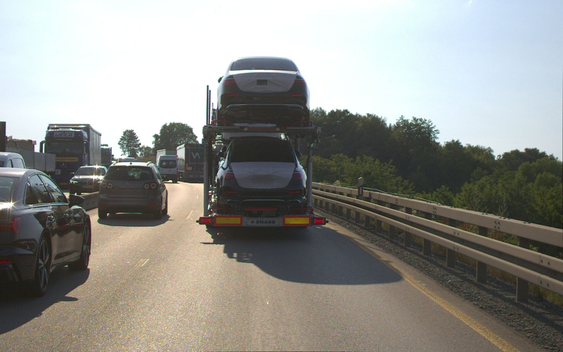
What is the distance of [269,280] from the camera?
13.1 m

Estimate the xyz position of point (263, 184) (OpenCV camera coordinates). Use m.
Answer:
(-0.32, 0.23, 19.50)

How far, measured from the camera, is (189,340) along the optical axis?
8549 mm

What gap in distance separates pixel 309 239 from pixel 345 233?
6.44 feet

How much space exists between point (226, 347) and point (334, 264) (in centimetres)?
725

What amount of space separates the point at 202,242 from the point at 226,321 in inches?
390

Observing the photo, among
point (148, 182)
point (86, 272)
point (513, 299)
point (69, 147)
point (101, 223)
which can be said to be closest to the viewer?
point (513, 299)

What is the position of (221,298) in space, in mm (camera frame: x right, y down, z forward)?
(-651, 1412, 11304)

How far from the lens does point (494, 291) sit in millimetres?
12293

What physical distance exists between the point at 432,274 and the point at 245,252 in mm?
4435

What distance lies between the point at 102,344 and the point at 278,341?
4.88 feet

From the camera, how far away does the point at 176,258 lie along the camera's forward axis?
52.9ft

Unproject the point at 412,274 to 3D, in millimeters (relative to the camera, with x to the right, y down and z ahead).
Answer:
(1828, 1397, 13845)

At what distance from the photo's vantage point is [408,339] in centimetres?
874

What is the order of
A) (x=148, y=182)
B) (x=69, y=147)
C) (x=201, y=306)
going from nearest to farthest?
1. (x=201, y=306)
2. (x=148, y=182)
3. (x=69, y=147)

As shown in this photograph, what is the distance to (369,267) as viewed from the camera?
584 inches

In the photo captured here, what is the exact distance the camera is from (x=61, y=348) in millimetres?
8248

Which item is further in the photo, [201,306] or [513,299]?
[513,299]

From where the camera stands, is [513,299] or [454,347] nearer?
[454,347]

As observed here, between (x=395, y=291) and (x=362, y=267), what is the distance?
297 centimetres

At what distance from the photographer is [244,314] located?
10188 mm

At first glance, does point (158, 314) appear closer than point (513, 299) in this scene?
Yes

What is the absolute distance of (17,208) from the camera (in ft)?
33.3
